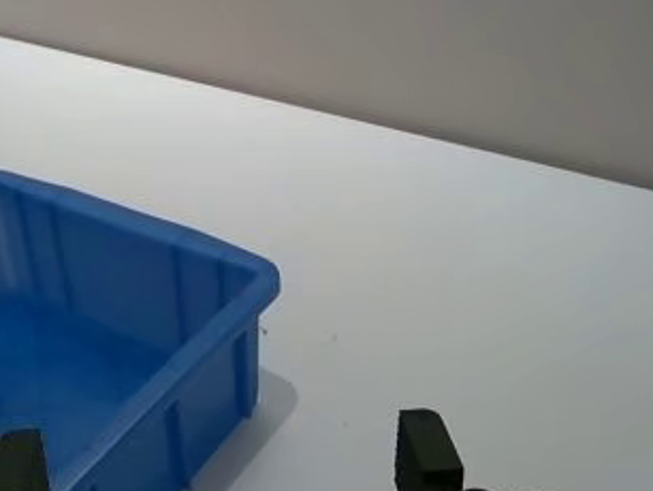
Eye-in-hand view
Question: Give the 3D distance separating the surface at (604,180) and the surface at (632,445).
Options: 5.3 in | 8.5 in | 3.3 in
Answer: 8.5 in

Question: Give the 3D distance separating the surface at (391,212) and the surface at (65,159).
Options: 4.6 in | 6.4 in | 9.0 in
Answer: 9.0 in

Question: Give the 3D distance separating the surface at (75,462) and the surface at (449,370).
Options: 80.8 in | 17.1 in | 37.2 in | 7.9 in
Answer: 7.9 in

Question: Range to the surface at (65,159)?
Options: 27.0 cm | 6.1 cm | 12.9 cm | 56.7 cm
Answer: 56.7 cm

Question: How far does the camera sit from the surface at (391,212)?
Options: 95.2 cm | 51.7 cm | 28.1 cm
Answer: 51.7 cm

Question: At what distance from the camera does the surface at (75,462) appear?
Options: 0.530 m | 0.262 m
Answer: 0.262 m

